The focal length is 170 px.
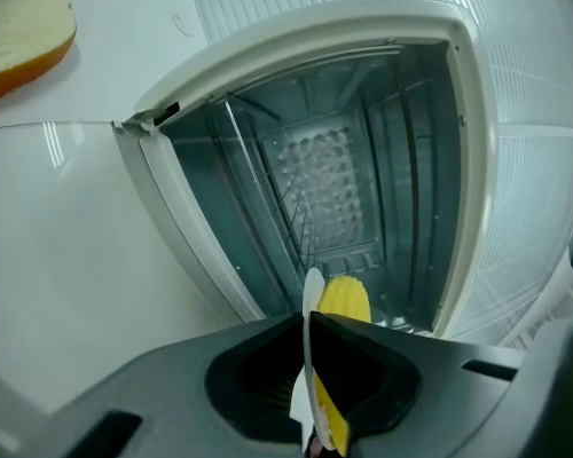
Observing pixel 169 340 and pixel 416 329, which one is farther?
pixel 416 329

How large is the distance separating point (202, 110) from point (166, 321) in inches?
7.00

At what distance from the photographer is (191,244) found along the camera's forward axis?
159 mm

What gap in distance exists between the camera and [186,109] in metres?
0.11

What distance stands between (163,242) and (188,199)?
46 millimetres

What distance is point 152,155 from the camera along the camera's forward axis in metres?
0.12

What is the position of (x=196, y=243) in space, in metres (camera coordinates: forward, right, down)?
(0.158, -0.087, 0.014)

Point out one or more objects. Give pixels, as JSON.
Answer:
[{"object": "plate", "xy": [309, 306]}, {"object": "bread", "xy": [10, 38]}, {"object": "corn", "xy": [347, 299]}]

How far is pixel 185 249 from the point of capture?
0.522ft

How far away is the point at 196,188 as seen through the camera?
0.494 ft

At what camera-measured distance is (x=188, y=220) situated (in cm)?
14.9

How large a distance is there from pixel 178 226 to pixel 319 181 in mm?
264

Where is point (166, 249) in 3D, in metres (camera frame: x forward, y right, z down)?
(0.145, -0.112, 0.019)

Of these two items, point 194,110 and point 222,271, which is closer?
point 194,110

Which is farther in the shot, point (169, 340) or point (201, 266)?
point (201, 266)

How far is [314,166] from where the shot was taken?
0.32 m

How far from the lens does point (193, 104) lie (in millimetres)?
109

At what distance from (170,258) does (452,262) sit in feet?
0.92
